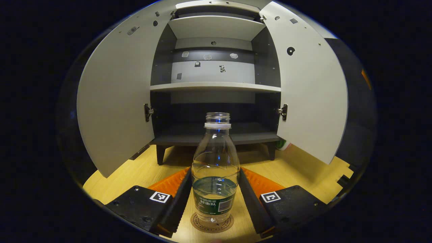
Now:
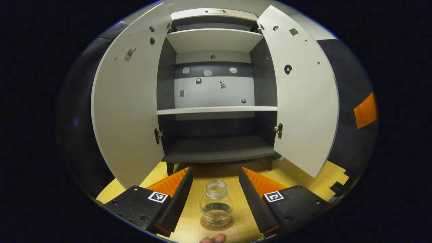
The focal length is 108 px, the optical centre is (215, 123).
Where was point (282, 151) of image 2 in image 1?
[287, 136]
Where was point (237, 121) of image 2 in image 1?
[236, 106]
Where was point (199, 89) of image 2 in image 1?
[197, 73]
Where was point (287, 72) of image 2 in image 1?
[290, 53]
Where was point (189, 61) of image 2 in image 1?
[189, 47]
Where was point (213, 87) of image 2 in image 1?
[212, 71]
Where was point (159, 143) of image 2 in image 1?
[149, 122]
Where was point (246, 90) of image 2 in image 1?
[247, 75]
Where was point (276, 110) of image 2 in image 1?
[280, 90]
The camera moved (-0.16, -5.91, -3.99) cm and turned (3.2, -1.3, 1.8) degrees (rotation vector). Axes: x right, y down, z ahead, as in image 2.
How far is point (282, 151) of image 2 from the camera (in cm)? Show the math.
In image 1: (287, 136)
Lens distortion: too large to triangulate
Estimated depth ≈ 31.9 cm
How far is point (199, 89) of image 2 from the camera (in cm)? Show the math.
In image 1: (197, 73)
Lens distortion: too large to triangulate
Estimated depth ≈ 58.1 cm
